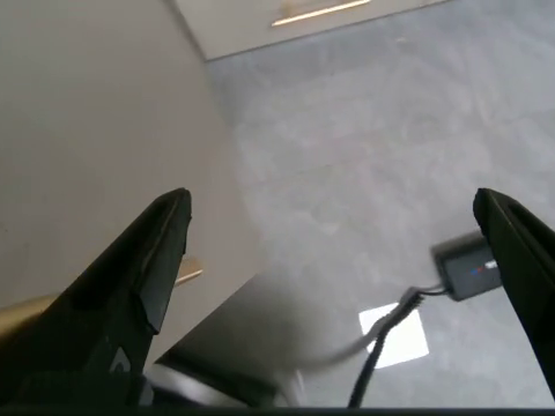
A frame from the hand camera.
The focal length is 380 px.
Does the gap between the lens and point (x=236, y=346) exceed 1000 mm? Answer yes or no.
No
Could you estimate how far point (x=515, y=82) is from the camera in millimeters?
775
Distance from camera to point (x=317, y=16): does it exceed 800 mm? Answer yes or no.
No
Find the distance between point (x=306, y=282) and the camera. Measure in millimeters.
788
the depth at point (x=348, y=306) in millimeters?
776
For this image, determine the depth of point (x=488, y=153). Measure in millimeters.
768
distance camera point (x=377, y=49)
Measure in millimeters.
810
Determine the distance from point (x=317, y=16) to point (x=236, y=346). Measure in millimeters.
653
